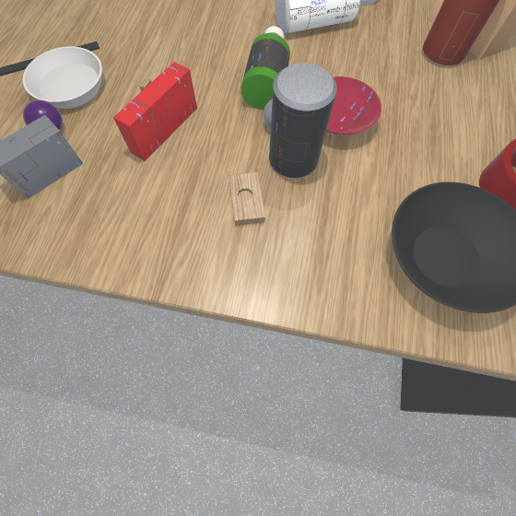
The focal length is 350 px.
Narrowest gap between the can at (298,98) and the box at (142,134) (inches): 5.1
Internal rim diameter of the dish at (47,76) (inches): 4.1
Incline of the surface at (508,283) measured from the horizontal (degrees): 45
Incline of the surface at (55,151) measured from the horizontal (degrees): 90
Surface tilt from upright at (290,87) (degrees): 90
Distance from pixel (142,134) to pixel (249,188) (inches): 5.9
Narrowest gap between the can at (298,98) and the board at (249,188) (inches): 0.9
